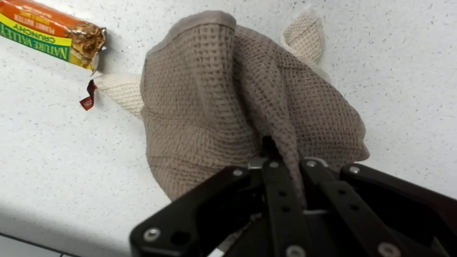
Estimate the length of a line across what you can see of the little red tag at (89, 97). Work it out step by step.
True span ≈ 2.9 cm
Edge pixels: (84, 108), (95, 85)
Apparent span = sqrt((95 - 84)^2 + (108 - 85)^2) = 25 px
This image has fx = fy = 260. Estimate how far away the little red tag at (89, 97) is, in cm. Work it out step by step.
Depth = focal length * true span / apparent span = 260 * 2.9 / 25 = 30.2 cm
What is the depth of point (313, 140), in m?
0.165
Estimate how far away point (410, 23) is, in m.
0.271
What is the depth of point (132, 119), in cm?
32.5
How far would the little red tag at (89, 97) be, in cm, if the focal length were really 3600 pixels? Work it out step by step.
Depth = focal length * true span / apparent span = 3600 * 2.9 / 25 = 417.6 cm
